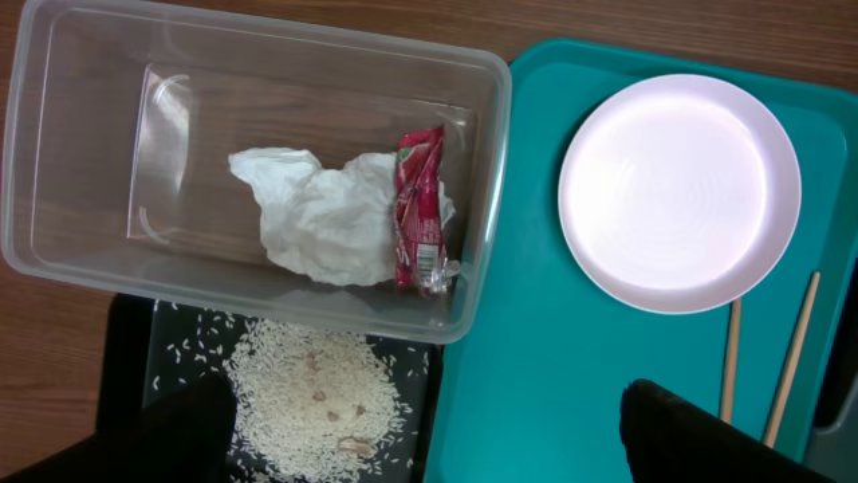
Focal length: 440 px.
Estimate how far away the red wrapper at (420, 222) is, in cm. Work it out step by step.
Actual span ~ 12.6 cm
Edges: (420, 132), (420, 290)
Apparent span = 290 - 132 = 158 px
Depth = focal length * actual span / apparent span = 440 * 12.6 / 158 = 35.1 cm
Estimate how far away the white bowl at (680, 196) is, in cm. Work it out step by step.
Actual span ~ 18.7 cm
Edges: (559, 194), (799, 194)
Apparent span = 799 - 559 = 240 px
Depth = focal length * actual span / apparent span = 440 * 18.7 / 240 = 34.3 cm
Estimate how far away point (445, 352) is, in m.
0.368
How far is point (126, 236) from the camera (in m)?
0.379
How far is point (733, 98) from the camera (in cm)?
33.3
